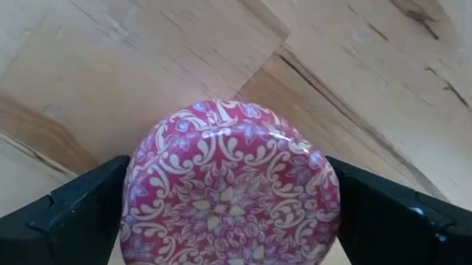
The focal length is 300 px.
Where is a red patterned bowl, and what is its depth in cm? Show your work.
Position in the image: (231, 194)
Edges: (125, 189), (338, 189)
Size in the image = 338 - 125 = 213 px
Real size: about 5.7 cm
Distance from the camera = focal length * real size / size in the image = 300 * 5.7 / 213 = 8.0 cm
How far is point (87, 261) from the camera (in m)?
0.074
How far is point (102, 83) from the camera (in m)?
0.096
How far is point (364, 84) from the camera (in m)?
0.110
